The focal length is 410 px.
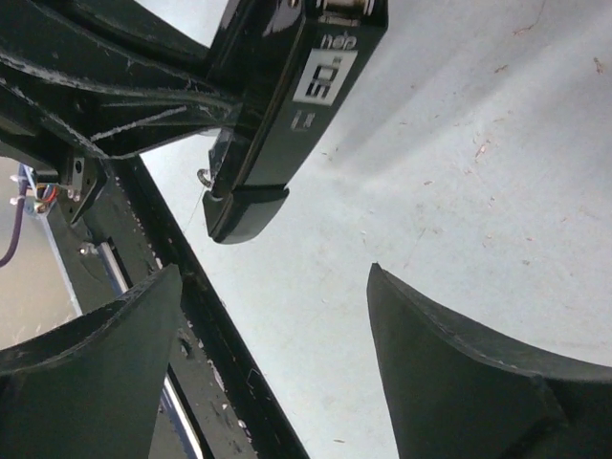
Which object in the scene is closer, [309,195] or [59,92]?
[59,92]

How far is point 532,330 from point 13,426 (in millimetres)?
200

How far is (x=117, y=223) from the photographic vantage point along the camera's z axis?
0.361 metres

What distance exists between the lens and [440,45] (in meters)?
0.218

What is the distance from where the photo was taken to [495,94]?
0.667ft

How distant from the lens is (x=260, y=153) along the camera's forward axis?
0.456 feet

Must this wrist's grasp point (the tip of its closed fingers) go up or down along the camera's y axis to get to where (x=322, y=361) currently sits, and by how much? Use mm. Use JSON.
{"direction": "down", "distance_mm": 63}

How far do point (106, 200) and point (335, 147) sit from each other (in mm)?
238

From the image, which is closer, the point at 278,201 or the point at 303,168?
the point at 278,201

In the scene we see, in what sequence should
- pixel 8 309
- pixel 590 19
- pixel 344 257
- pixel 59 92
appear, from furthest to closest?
1. pixel 8 309
2. pixel 344 257
3. pixel 590 19
4. pixel 59 92

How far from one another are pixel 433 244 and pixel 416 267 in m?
0.015

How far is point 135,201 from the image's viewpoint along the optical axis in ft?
1.149

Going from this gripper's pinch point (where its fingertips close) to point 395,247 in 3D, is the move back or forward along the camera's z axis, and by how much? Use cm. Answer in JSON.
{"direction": "forward", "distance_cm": 7.8}

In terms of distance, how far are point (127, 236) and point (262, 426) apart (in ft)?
0.642

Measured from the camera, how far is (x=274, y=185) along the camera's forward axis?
0.161 m

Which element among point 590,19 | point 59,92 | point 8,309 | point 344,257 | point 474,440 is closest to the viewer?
point 474,440

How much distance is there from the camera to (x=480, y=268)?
205 millimetres

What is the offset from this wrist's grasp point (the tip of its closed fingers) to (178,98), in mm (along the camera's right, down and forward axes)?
(-38, -69, 10)

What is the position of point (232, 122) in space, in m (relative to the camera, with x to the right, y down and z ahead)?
(-0.034, -0.049, 0.187)

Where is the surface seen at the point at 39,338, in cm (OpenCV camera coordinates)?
(-5.4, 2.2, 8.0)

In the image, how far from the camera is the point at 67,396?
6.6 cm

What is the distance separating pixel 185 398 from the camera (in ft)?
1.009

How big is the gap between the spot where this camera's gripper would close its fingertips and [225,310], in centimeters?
15.5

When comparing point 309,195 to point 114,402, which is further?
point 309,195

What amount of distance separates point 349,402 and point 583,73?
0.199 metres

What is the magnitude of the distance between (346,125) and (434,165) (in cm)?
5.8

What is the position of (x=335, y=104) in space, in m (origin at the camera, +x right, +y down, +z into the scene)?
(0.008, -0.036, 0.121)
